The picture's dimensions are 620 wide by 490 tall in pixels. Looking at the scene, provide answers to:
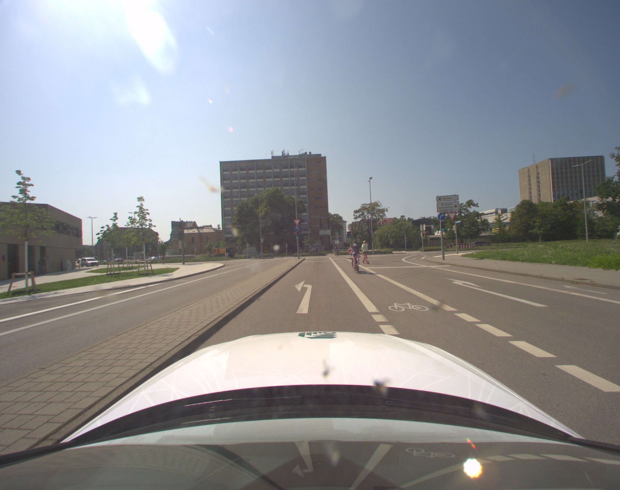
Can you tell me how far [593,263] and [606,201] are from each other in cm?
7653

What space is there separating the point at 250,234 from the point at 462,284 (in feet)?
199

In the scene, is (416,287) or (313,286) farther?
(313,286)

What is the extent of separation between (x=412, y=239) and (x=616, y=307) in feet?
168

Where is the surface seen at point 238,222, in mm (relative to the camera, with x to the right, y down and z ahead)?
(-21368, -5938, 65133)

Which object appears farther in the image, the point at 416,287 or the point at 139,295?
the point at 139,295

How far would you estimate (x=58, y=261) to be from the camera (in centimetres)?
2773

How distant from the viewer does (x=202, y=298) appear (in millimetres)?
6537

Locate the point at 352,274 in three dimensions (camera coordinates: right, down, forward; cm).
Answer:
(198, 159, 1201)

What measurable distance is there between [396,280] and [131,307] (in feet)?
30.7

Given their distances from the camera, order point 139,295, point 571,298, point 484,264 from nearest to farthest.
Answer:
point 571,298 < point 139,295 < point 484,264

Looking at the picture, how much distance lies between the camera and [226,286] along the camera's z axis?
930cm

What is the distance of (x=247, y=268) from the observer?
59.3 ft

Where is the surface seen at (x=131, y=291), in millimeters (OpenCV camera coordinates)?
(-7878, 2016, 10004)

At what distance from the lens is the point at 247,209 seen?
64.4 metres

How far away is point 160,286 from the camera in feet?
35.3

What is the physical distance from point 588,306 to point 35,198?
21830 mm

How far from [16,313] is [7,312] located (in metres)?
0.46

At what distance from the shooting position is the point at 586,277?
8431 mm

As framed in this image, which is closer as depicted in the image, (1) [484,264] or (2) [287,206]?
(1) [484,264]

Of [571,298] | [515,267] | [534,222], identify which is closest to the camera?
[571,298]

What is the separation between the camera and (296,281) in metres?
10.2

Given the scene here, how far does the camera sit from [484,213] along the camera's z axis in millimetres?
54537
